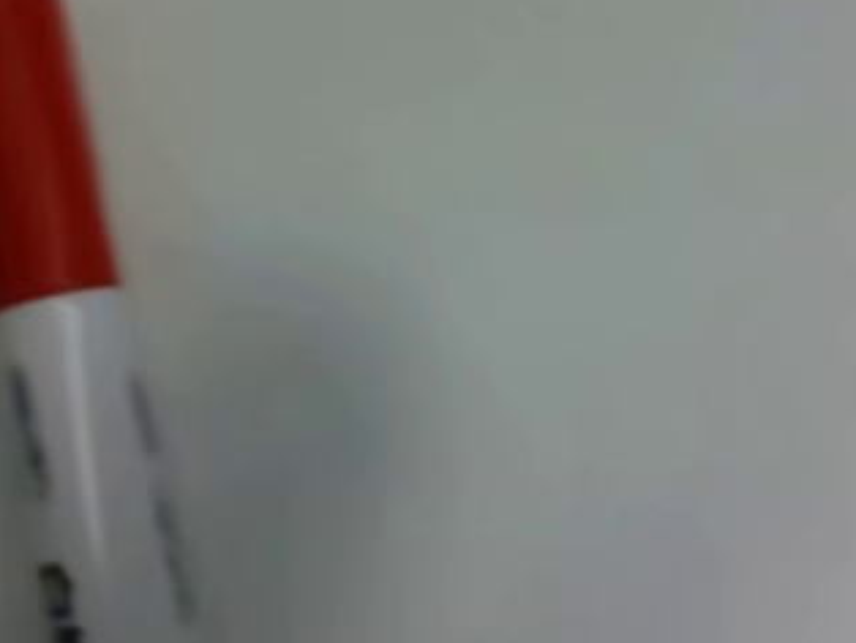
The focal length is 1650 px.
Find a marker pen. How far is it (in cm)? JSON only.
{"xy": [104, 532], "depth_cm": 17.5}
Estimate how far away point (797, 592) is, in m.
0.20
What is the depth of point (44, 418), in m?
0.18
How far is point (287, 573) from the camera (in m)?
0.19
